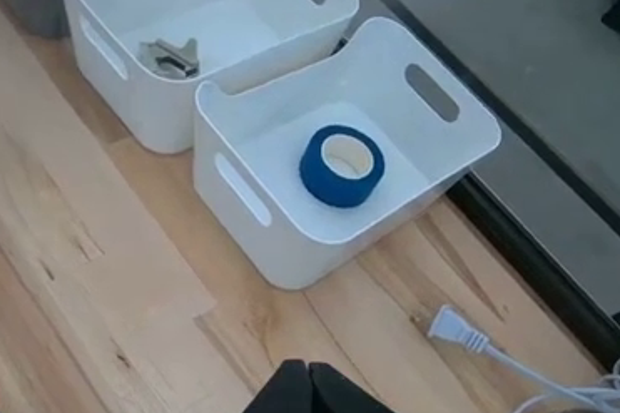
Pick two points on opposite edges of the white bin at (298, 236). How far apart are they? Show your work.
Actual size ≈ 20.7 cm
Edges: (214, 212), (438, 63)
Apparent size = √((438 - 214)² + (212 - 63)²) = 269 px
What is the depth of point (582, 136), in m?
1.904
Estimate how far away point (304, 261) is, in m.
0.339
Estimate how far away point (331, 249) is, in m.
0.320
